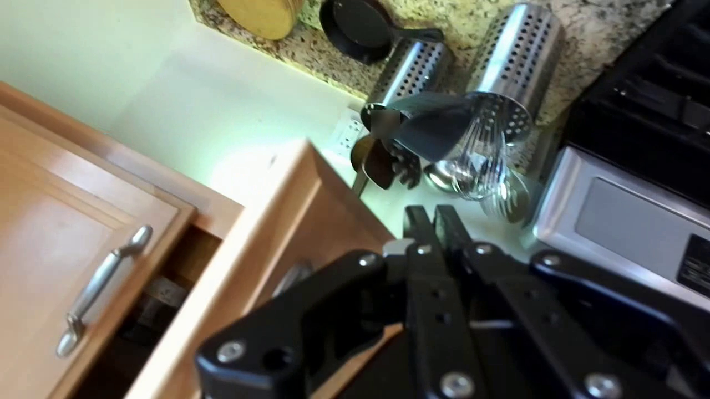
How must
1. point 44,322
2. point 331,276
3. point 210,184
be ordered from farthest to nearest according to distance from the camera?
point 210,184 > point 44,322 > point 331,276

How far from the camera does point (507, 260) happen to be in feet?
0.406

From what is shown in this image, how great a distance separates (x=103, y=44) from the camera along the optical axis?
68.4cm

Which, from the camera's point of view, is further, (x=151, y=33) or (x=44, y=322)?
(x=151, y=33)

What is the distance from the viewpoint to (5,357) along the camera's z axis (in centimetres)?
35.5

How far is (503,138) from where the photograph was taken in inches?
24.09

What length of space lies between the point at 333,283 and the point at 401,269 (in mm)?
24

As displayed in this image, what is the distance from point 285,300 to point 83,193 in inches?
15.60

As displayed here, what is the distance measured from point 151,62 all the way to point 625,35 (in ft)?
2.724

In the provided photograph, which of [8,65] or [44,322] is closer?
[44,322]

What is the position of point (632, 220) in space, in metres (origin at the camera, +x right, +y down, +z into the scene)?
(0.424, 0.032, 0.629)

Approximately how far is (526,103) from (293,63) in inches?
19.49

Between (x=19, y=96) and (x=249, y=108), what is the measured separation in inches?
15.84

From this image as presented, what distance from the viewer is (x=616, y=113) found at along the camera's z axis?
0.683m

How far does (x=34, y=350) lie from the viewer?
14.09 inches

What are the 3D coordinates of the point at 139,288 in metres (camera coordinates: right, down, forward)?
(-0.202, 0.082, 0.377)

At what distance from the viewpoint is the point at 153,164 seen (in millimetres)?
441

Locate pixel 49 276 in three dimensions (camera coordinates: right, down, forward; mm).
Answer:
(-289, 71, 382)

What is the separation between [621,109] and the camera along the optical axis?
0.677 meters

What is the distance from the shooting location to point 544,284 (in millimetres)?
104

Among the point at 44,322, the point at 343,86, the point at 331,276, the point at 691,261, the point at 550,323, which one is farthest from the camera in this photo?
the point at 343,86

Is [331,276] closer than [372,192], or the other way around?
[331,276]

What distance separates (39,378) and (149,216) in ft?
0.528
